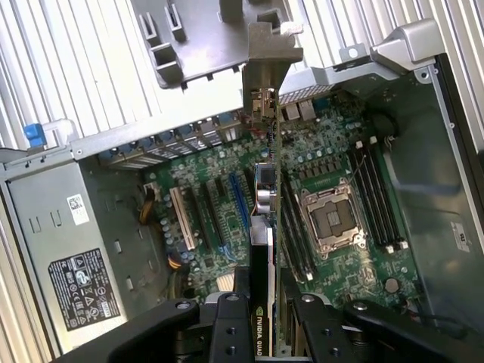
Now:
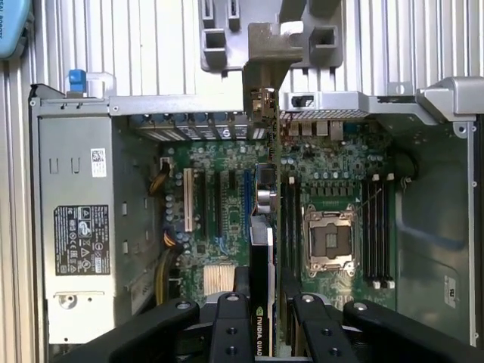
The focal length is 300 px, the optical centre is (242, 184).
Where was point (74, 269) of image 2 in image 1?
[84, 320]
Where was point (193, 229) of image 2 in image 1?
[196, 245]
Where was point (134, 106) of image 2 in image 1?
[97, 144]
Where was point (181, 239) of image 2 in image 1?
[186, 258]
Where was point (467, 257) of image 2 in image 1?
[466, 199]
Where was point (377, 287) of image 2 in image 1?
[391, 251]
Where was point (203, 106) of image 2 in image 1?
[165, 125]
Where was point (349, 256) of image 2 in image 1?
[356, 229]
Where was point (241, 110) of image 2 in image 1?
[205, 117]
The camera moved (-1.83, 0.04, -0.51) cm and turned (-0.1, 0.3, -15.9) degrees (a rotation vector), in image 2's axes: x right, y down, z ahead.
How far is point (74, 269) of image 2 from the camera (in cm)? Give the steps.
Same point in image 1: (84, 320)
Lens distortion: small
Corrected for the turn = (84, 320) rotated by (0.1, -0.3, 15.9) degrees = (51, 271)
Shift in x = 51 - 74 = -23 px
Pixels from centre = 51 - 242 = -191 px
Depth = (focal length * move right - pixels from centre * move ahead) / shift = (300 * (-1.83) - (-191) * (-0.51)) / (-23) = (-549 - 97.41) / (-23) = -646.41 / (-23) = 28.1 cm
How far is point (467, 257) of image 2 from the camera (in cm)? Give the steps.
Same point in image 1: (466, 199)
Lens distortion: small
Corrected for the turn = (466, 199) rotated by (0.1, -0.3, 15.9) degrees = (451, 259)
Shift in x = 451 - 467 = -16 px
Pixels from centre = 451 - 242 = 209 px
Depth = (focal length * move right - pixels from centre * move ahead) / shift = (300 * (-1.83) - 209 * (-0.51)) / (-16) = (-549 - (-106.59)) / (-16) = -442.41 / (-16) = 27.7 cm
